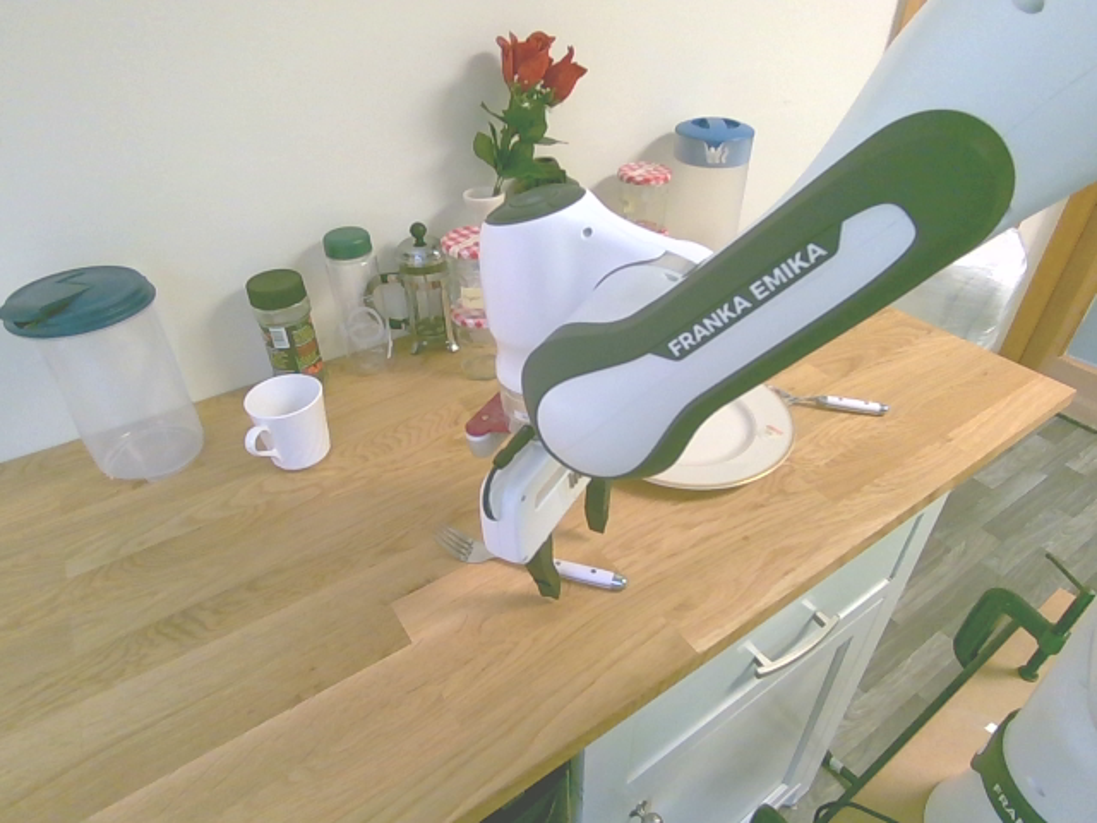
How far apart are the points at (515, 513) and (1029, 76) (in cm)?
36.7
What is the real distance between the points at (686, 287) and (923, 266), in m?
0.096
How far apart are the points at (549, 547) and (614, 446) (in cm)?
23.1
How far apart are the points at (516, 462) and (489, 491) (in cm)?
3.4
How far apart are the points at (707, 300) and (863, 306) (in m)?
0.065
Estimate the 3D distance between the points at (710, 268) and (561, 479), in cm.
26.4
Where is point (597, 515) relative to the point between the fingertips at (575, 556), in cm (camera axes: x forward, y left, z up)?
1.2, -2.2, 3.7
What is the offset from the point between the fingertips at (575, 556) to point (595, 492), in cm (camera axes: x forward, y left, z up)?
-0.5, -1.9, 6.1
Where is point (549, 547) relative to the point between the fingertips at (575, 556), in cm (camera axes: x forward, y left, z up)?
-8.0, 2.5, 2.4
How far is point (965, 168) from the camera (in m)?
0.249
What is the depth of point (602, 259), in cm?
42.2
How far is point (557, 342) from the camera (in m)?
0.359
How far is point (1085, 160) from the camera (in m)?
0.259
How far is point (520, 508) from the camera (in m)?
0.486
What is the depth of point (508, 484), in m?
0.484
